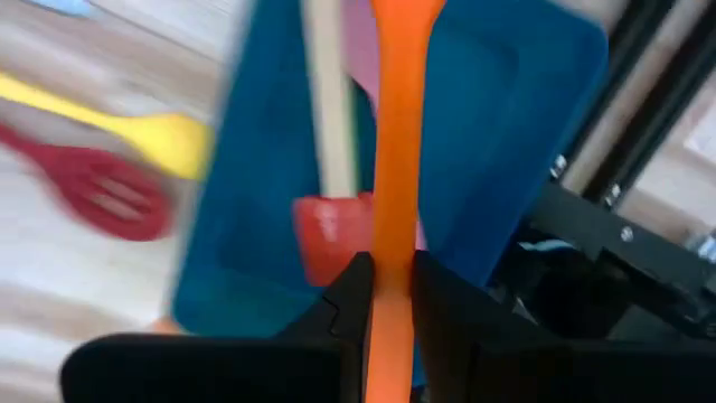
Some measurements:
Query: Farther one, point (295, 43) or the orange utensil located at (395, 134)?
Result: Point (295, 43)
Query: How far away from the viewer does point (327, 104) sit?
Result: Roughly 20.7 cm
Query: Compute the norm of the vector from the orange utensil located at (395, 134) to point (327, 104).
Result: Roughly 12.1 cm
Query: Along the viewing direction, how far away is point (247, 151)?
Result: Roughly 25.6 cm
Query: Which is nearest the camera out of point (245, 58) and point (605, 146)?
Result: Point (245, 58)
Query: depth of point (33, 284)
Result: Roughly 27.6 cm
